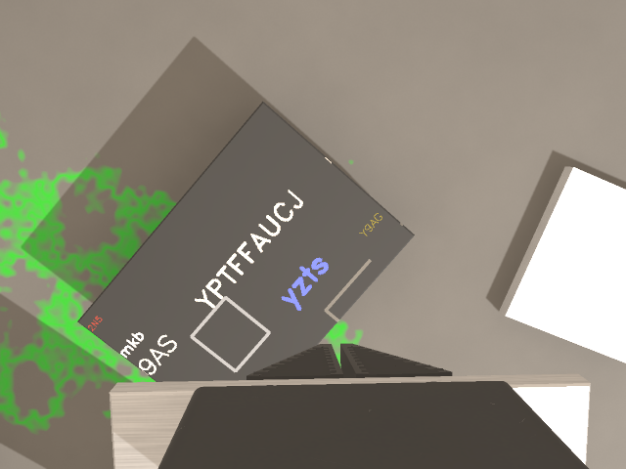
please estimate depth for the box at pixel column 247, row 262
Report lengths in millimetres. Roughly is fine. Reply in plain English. Looks like 263 millimeters.
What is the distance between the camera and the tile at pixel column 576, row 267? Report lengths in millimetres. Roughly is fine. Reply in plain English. It's roughly 299 millimeters from the lens.
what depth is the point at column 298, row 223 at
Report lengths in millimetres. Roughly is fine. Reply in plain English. Maybe 262 millimeters.
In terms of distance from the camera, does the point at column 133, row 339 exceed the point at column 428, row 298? no
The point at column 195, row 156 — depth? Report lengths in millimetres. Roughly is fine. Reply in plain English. 287 millimeters.
